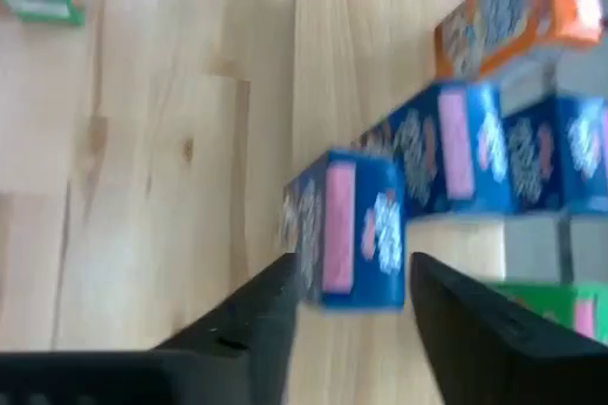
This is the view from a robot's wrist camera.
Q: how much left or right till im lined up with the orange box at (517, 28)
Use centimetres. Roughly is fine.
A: right 12
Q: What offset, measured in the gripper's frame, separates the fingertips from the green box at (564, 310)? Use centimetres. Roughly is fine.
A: right 12, down 7, forward 8
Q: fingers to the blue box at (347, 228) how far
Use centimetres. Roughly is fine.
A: 6
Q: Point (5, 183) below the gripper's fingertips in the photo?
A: no
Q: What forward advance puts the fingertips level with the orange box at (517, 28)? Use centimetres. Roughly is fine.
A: 19
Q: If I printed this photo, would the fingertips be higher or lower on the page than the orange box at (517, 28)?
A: lower
